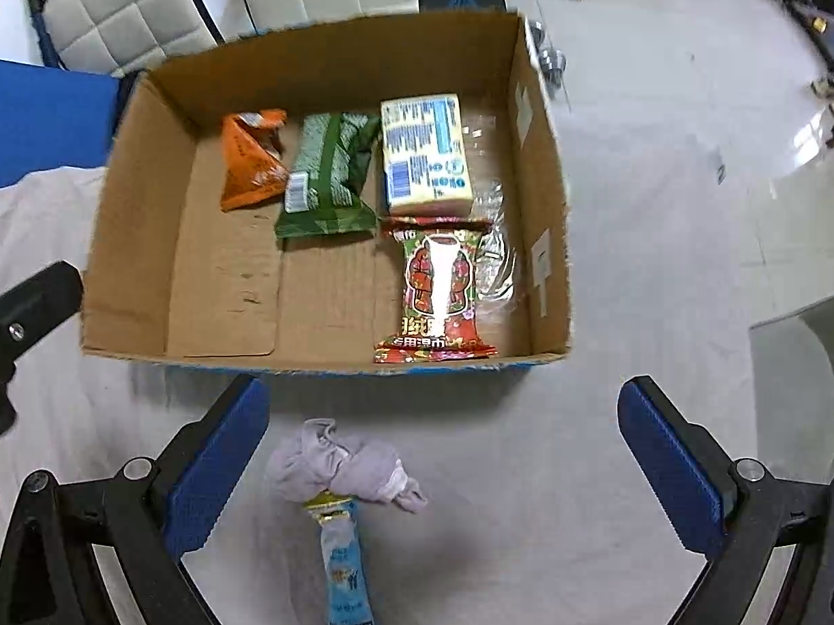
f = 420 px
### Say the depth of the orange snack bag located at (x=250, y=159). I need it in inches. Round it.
12 inches.

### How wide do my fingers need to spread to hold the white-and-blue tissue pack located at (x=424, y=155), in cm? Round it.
Somewhere near 6 centimeters.

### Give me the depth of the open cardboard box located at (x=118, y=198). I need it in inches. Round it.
Around 10 inches.

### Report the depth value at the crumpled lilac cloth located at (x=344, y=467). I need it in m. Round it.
Roughly 0.25 meters from the viewpoint.

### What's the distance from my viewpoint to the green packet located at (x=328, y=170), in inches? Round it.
The green packet located at (x=328, y=170) sits about 12 inches away.

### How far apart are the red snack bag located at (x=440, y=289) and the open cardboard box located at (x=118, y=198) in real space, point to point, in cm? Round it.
Roughly 26 centimeters in a straight line.

